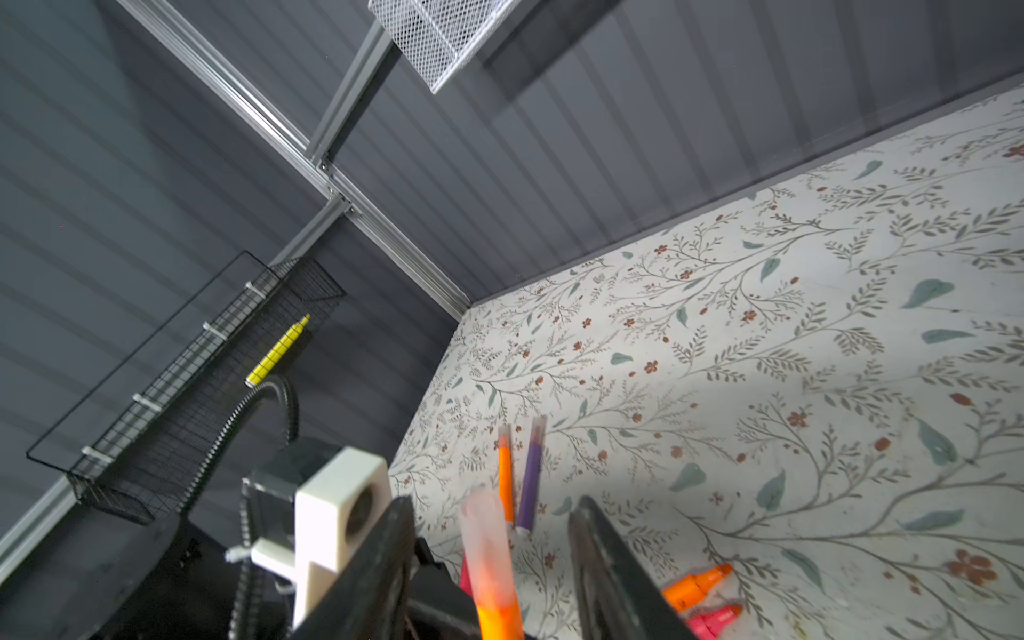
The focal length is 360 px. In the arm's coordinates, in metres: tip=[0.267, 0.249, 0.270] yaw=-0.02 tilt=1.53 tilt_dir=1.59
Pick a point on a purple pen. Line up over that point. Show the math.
Purple pen: pixel (531, 476)
Where the gripper would land: below the image
Gap right in the image ~ -0.147 m
Gap up in the image ~ 0.221 m
Image right, in the arm's axes = (cos(yaw), sin(yaw)) = (cos(-0.02), sin(-0.02)) = (1.000, -0.020)
Image up, in the arm's axes = (-sin(yaw), cos(yaw)) = (0.020, 1.000)
Move = gap right * image right + gap up * image up = -0.147 * (1.000, -0.020) + 0.221 * (0.020, 1.000) = (-0.143, 0.224) m
Goal = tip + move = (0.267, 0.249) + (-0.143, 0.224) = (0.124, 0.473) m
Length of the move = sqrt((-0.143)**2 + 0.224**2) = 0.266 m
Lined up to begin with (within 0.02 m)? 0.266 >= 0.02, so no
